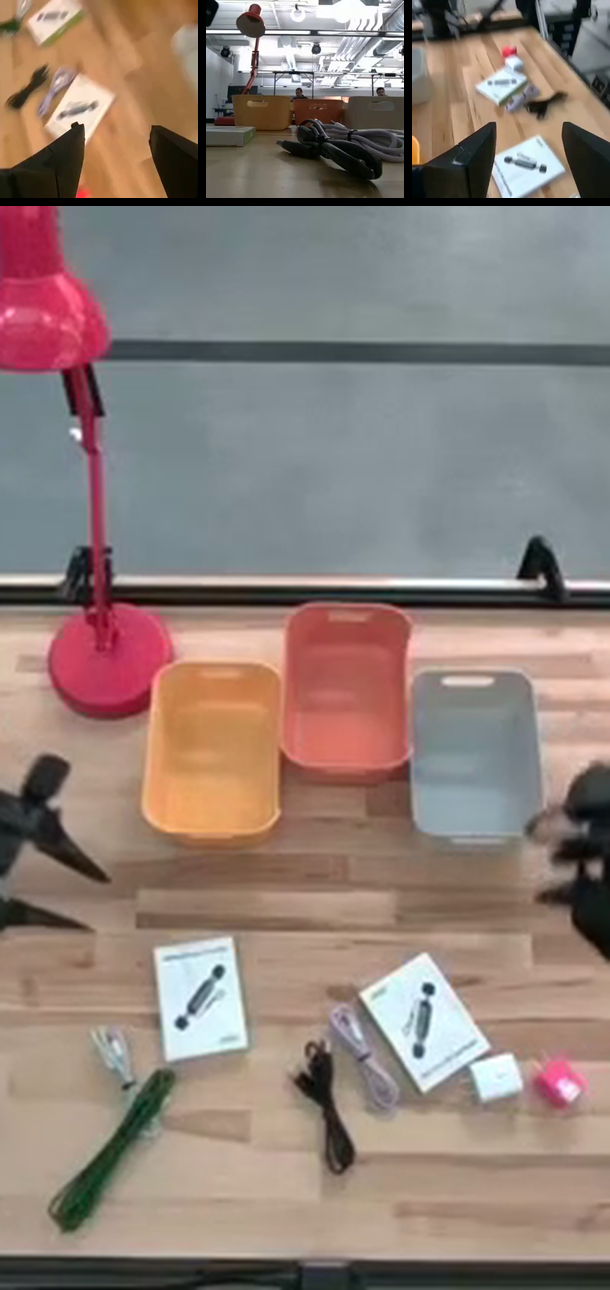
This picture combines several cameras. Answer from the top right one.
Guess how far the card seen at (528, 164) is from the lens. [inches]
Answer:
12in
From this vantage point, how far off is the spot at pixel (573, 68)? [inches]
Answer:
21in
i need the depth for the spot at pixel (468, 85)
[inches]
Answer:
19in
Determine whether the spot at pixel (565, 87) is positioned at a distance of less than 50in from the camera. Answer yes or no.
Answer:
yes
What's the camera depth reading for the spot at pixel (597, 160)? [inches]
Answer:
3in
